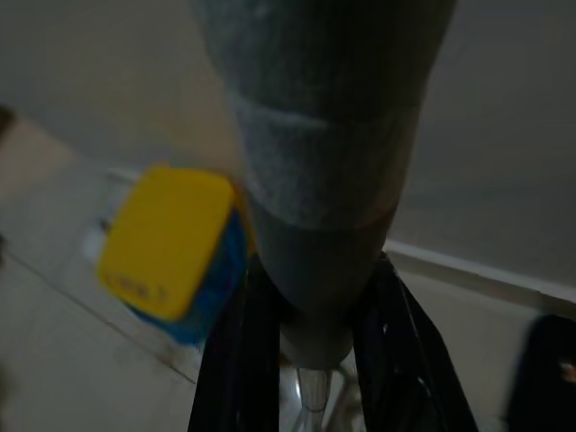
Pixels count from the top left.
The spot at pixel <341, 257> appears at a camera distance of 65 mm.
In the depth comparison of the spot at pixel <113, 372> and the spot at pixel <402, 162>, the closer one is the spot at pixel <402, 162>.
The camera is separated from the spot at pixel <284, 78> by 52 mm.
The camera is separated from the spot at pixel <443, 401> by 61 mm.
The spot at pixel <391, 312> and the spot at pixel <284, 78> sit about 44 mm from each other.
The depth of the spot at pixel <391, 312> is 70 mm.
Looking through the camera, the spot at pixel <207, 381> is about 65 mm away.
